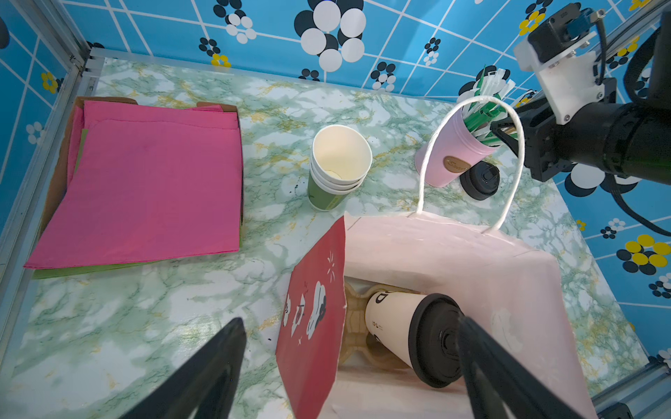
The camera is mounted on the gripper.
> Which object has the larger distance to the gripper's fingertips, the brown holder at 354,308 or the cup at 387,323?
The brown holder
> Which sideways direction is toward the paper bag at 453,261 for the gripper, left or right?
Right
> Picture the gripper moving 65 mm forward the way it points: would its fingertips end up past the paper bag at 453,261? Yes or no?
No
